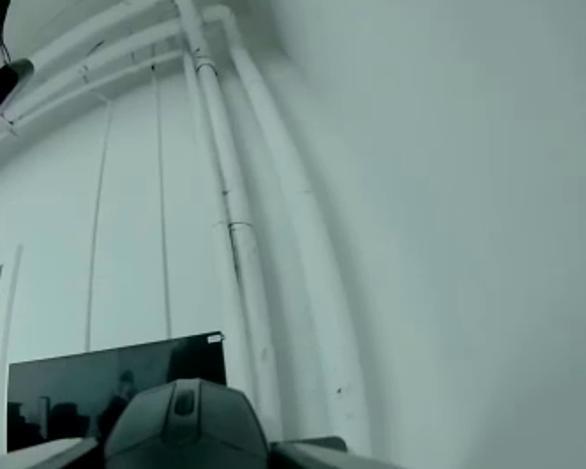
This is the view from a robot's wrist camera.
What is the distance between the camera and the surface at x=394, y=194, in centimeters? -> 87.4 centimeters
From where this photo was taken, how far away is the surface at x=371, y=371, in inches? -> 24.1 inches
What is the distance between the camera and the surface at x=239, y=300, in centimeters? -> 61.9 centimeters
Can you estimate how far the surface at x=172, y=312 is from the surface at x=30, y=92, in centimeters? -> 160.2 centimeters
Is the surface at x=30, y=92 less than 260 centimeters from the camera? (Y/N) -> Y
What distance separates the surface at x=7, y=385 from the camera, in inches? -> 13.7 inches
